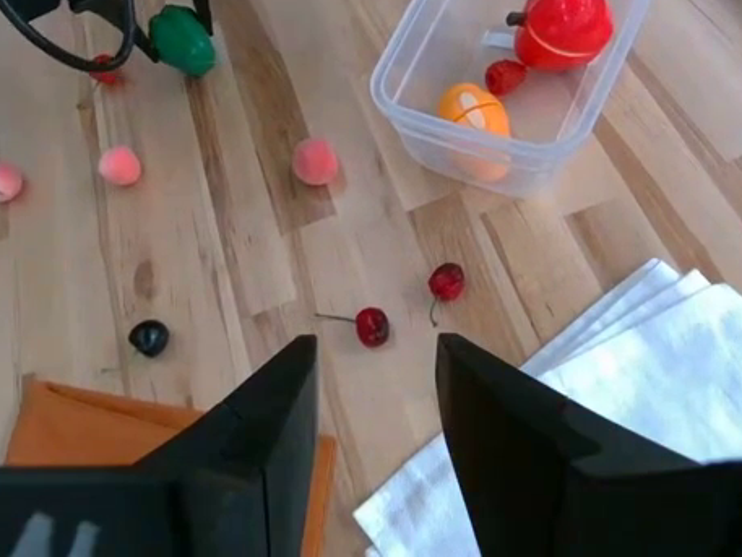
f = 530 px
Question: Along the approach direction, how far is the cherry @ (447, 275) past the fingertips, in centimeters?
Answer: That'd be 20.6cm.

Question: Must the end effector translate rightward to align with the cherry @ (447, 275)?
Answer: Yes.

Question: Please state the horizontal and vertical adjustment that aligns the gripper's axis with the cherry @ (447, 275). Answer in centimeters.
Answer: Move the gripper 5.9cm right and 6.3cm down.

